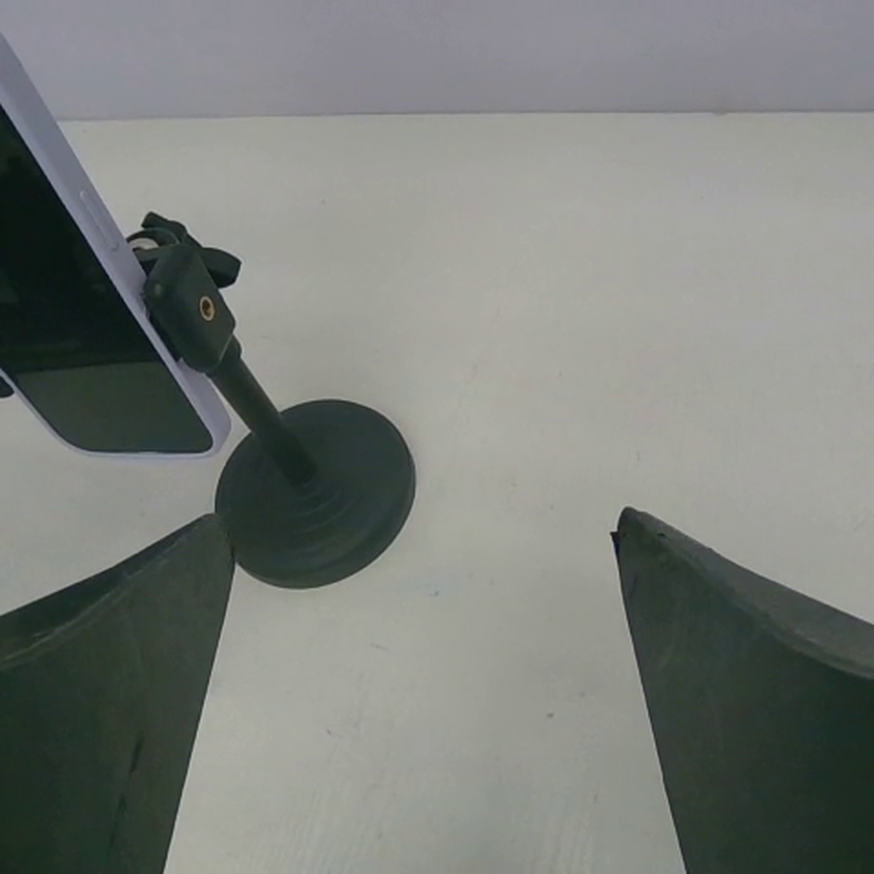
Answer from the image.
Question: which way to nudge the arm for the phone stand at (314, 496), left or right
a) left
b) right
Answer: a

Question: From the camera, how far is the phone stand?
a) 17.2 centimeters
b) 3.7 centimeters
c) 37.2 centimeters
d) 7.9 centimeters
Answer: c

